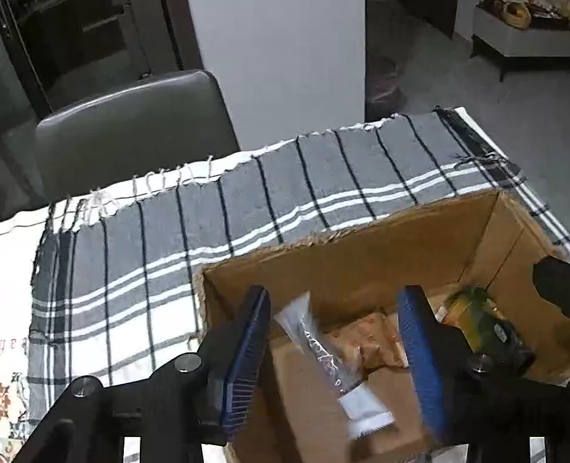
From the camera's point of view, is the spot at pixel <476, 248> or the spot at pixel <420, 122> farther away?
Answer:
The spot at pixel <420, 122>
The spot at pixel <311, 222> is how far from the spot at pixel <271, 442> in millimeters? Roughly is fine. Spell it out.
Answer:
Two hundred sixty millimetres
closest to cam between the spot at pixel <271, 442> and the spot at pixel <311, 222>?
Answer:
The spot at pixel <271, 442>
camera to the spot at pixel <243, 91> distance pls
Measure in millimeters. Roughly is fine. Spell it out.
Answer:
One thousand two hundred eighty-eight millimetres
